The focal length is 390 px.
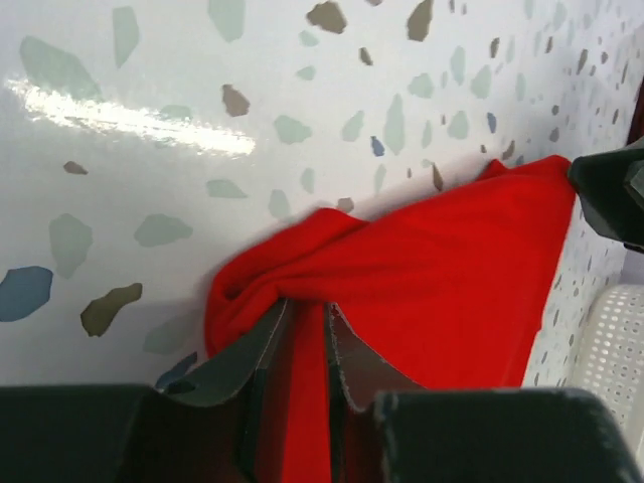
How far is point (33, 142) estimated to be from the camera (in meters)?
0.10

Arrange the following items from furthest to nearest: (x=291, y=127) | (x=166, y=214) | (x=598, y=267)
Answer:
(x=598, y=267), (x=291, y=127), (x=166, y=214)

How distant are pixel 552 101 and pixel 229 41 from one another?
0.909 ft

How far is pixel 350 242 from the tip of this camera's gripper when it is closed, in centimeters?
3.5

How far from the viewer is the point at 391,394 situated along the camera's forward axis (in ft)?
0.11

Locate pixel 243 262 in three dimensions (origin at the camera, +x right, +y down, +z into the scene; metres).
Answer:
(-0.030, 0.006, 0.140)

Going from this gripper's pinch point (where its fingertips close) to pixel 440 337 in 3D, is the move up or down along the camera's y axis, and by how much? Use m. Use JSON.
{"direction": "down", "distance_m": 0.028}

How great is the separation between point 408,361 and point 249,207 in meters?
0.12

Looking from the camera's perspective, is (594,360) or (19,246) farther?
(594,360)

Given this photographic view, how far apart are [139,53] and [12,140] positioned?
1.54 inches

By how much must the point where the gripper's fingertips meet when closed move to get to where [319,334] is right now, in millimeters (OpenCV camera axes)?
(4, 12, 12)

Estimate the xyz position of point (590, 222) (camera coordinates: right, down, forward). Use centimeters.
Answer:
(18.5, -1.5, 27.5)

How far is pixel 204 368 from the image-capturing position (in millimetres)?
84

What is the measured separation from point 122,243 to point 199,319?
0.125 ft

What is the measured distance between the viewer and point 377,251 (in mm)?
176

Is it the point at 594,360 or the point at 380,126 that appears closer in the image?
the point at 380,126

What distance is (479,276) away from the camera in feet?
0.77

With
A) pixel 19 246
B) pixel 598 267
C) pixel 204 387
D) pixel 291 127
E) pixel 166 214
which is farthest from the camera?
pixel 598 267

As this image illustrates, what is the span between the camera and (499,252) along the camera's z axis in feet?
0.79

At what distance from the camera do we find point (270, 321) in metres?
0.12

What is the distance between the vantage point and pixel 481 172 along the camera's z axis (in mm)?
248

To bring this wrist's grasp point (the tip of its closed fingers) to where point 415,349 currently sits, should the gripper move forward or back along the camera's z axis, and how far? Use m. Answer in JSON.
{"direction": "forward", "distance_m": 0.060}

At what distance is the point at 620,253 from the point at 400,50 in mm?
582

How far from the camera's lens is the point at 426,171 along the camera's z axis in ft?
0.68

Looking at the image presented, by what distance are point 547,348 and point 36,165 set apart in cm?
47.4

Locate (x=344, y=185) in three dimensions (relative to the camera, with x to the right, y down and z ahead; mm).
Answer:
(7, -26, 170)

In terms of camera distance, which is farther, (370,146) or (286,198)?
(370,146)
